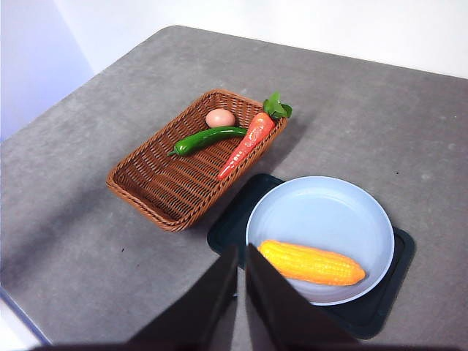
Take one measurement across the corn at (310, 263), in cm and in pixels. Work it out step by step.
Physical size ≈ 4.2 cm
Endpoints: (307, 281), (314, 248)
Size in pixels = √((314 − 307)² + (281 − 248)²) = 34 px
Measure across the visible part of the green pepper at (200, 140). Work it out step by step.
Physical size ≈ 13.6 cm
Endpoints: (172, 150), (241, 127)
Size in pixels = √((241 − 172)² + (150 − 127)²) = 73 px
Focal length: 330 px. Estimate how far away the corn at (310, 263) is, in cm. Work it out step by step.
Depth = focal length × physical size / size in pixels = 330 × 4.2 / 34 = 40.8 cm
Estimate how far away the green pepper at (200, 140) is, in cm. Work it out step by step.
Depth = focal length × physical size / size in pixels = 330 × 13.6 / 73 = 61.5 cm
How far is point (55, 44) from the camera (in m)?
1.103
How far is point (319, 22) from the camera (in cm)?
76.6
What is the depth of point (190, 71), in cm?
84.6
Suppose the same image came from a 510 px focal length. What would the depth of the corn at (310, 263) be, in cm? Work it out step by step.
Depth = focal length × physical size / size in pixels = 510 × 4.2 / 34 = 63.0 cm
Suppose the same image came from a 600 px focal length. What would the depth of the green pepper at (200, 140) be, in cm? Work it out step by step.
Depth = focal length × physical size / size in pixels = 600 × 13.6 / 73 = 111.8 cm
